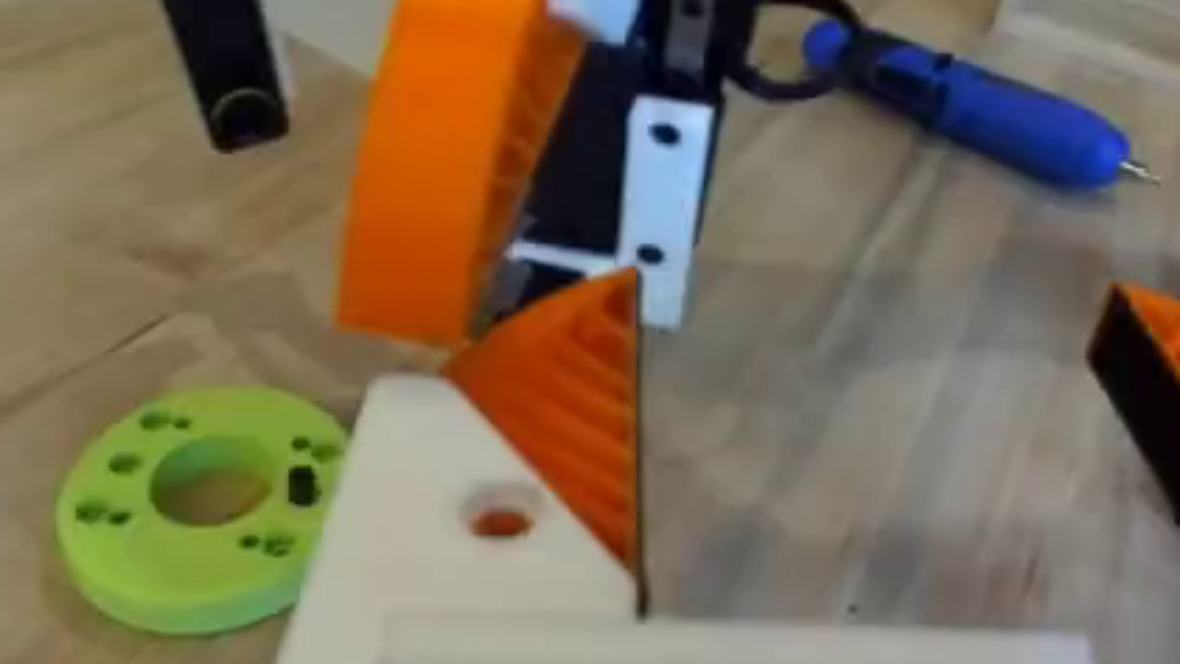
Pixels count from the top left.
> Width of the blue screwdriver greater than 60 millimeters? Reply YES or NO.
NO
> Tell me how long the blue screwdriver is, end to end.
224 millimeters
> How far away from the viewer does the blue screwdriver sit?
575 millimeters
